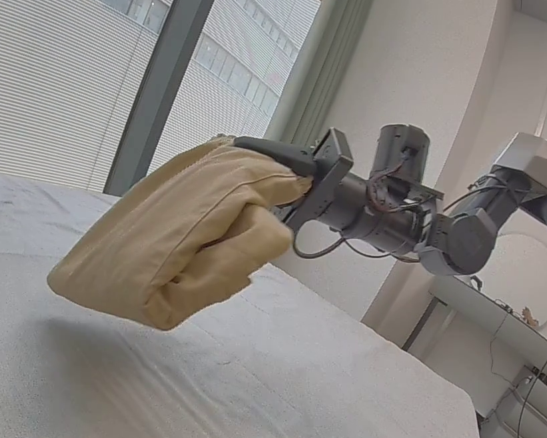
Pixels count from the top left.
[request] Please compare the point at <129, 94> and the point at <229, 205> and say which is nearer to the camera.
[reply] point at <229, 205>
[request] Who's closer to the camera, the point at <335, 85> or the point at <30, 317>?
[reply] point at <30, 317>
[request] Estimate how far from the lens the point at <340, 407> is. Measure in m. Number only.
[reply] 0.50
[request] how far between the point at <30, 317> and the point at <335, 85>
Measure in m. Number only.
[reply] 2.29
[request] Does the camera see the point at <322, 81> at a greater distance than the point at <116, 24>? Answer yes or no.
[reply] yes
